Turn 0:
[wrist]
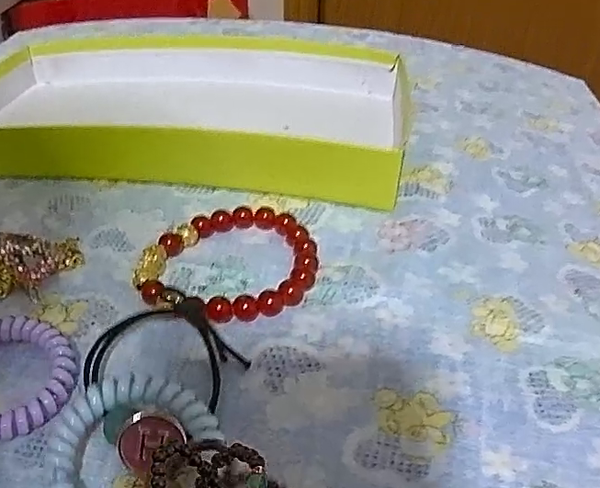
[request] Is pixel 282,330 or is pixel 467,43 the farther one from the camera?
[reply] Pixel 467,43 is further.
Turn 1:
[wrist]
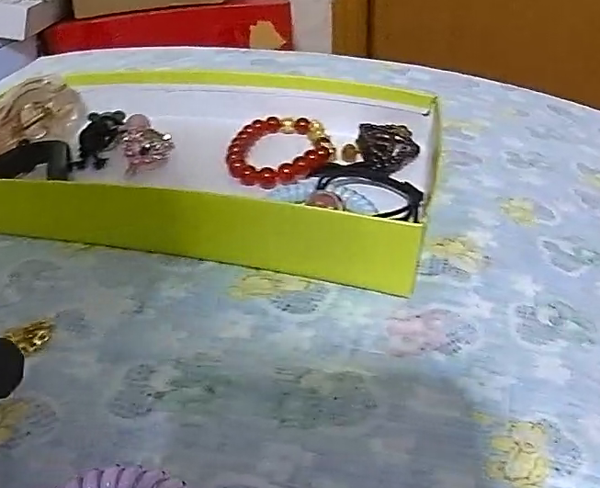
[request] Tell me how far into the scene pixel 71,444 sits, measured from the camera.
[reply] The depth is 0.153 meters.
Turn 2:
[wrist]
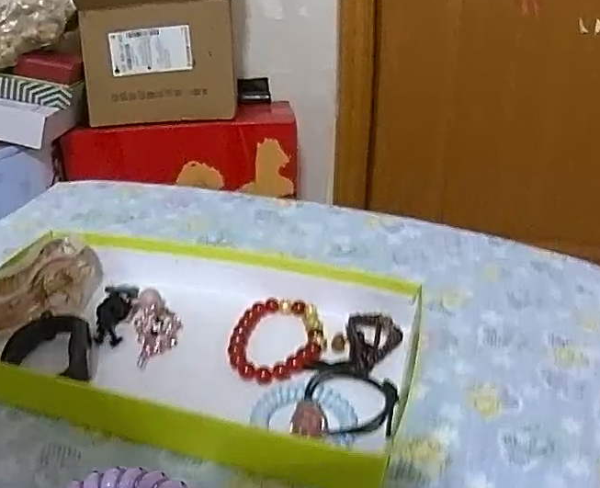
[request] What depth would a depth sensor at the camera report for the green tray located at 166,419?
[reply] 0.244 meters or so.
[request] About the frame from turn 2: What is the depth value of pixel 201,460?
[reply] Roughly 0.252 meters from the viewpoint.
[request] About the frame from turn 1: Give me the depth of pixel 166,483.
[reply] About 0.121 meters from the camera.
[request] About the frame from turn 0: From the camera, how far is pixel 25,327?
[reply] Close to 0.186 meters.
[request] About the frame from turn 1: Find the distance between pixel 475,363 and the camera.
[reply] 0.189 meters.
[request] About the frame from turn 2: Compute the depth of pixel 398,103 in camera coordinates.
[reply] It's roughly 1.050 meters from the lens.
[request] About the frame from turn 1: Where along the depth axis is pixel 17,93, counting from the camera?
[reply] 0.329 meters.
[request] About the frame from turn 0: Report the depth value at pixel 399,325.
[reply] About 0.208 meters from the camera.
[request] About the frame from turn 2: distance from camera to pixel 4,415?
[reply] Roughly 0.269 meters.
